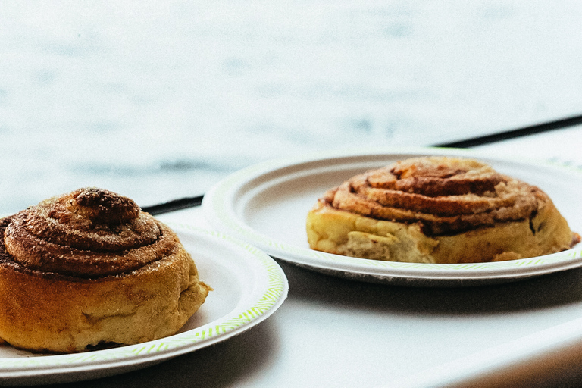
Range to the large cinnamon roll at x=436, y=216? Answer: Approximately 44.3 cm.
